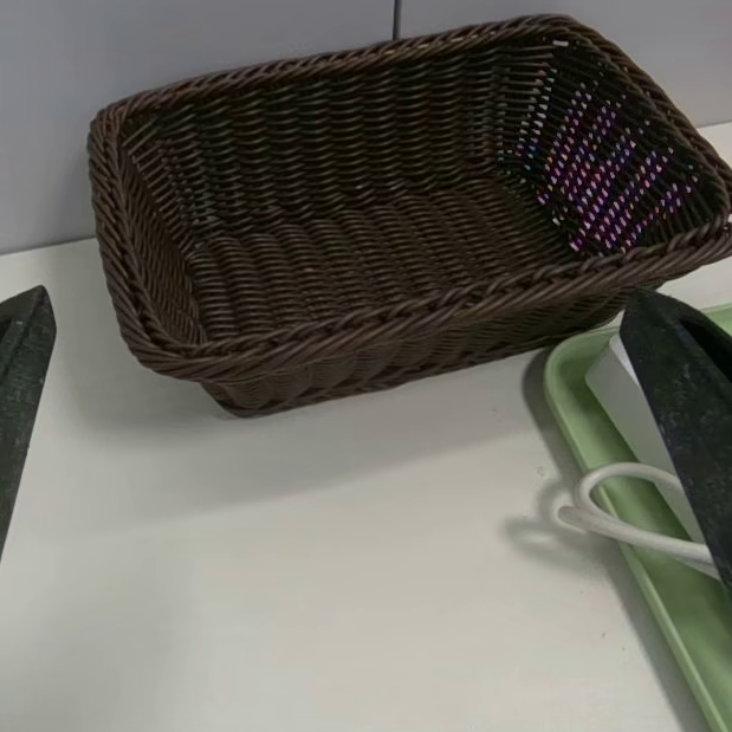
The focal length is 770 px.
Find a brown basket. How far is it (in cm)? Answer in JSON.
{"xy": [390, 209], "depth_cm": 49.0}
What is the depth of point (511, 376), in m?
0.416
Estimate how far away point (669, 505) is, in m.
0.342
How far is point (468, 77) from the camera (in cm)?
45.8
